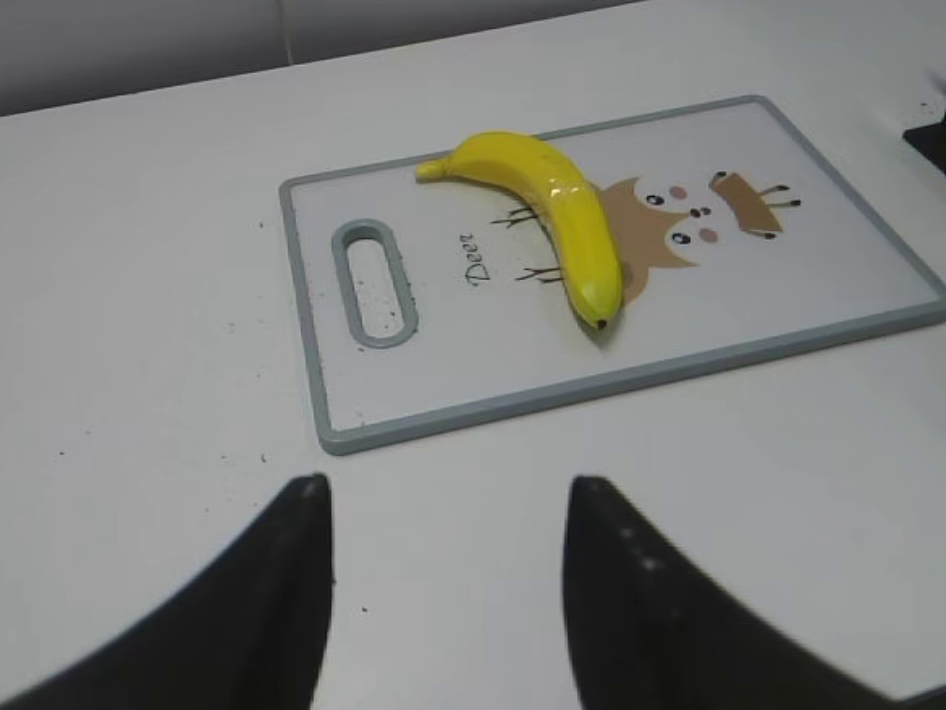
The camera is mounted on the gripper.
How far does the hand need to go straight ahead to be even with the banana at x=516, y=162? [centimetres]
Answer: 40.1
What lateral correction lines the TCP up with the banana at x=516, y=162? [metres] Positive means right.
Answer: 0.049
